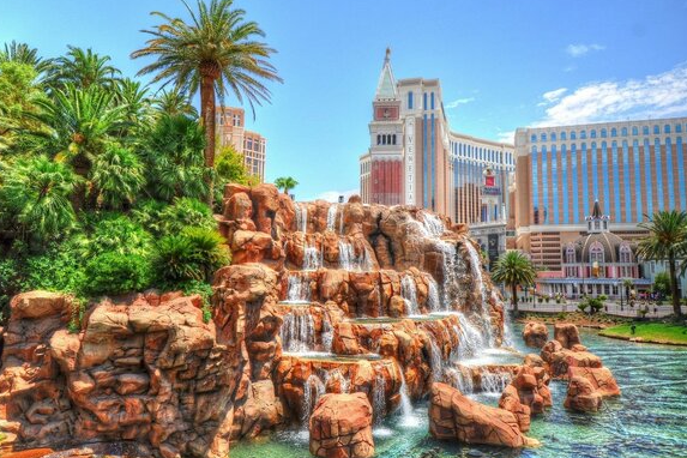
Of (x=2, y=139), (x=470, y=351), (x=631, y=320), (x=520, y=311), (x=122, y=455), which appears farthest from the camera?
(x=520, y=311)

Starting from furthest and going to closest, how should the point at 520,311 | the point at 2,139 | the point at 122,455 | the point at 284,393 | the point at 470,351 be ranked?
the point at 520,311 > the point at 470,351 > the point at 2,139 > the point at 284,393 > the point at 122,455

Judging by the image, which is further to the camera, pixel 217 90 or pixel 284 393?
pixel 217 90

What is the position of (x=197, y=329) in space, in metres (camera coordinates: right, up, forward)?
(-4.93, -3.38, 15.09)

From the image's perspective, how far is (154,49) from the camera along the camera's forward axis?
26702 millimetres

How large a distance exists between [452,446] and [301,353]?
25.5 ft

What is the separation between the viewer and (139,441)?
14382mm

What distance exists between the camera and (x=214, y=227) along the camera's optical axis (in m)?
23.1

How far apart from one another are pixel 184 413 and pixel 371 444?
20.8 ft

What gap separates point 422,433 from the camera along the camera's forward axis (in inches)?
668

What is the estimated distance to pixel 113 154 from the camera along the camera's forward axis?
21.0 meters

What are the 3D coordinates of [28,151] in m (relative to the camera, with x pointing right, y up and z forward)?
(-15.02, 3.68, 21.36)

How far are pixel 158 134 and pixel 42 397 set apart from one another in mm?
14717

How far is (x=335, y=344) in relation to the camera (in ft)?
67.3

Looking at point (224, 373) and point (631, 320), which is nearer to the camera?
point (224, 373)

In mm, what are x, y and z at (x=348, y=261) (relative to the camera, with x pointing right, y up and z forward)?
(342, -2363, 31988)

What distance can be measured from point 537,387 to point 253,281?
1364 centimetres

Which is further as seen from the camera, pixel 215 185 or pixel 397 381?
pixel 215 185

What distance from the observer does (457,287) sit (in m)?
32.9

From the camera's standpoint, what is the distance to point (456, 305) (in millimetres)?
32199

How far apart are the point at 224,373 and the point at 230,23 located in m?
20.9

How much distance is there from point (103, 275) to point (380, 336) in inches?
460

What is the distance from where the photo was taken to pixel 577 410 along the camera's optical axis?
19890 millimetres
